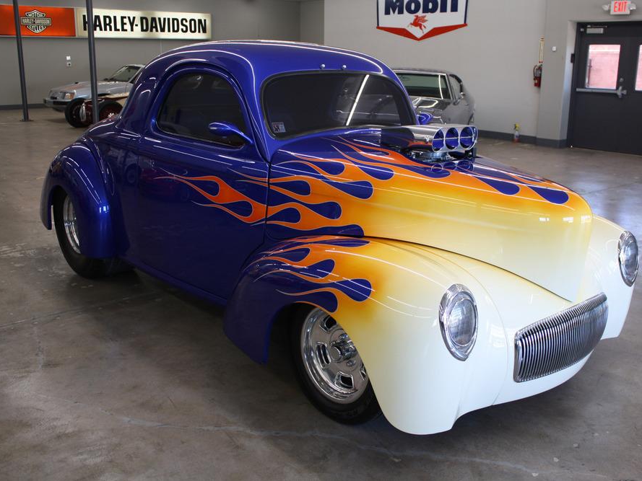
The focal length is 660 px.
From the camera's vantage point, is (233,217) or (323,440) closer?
(323,440)

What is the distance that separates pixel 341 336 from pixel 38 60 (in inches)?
736

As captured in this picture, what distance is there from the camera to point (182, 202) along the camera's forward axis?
12.2 feet

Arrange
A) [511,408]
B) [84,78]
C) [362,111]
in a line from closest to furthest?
[511,408] → [362,111] → [84,78]

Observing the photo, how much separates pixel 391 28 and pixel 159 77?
12496mm

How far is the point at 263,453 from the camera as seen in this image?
2.75 m

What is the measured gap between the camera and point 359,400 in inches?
112

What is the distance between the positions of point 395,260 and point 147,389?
147 cm

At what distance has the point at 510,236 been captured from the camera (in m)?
2.78

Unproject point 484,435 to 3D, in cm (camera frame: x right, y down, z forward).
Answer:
(72, 87, 289)

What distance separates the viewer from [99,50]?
19.8 m

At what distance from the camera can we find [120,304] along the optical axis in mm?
4386

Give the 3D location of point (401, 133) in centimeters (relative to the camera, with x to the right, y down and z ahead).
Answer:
(41, -54, 329)

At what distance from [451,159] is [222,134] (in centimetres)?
114

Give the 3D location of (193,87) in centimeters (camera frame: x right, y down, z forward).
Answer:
(-74, -89, 383)

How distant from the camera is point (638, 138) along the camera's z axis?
11.6 meters

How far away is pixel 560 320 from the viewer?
110 inches

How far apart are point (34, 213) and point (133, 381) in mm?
4126

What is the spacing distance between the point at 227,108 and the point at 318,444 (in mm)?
1873

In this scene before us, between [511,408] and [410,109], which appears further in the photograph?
[410,109]

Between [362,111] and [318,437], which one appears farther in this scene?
[362,111]

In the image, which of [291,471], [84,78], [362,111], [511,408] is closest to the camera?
[291,471]

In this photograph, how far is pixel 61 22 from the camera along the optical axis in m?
18.8
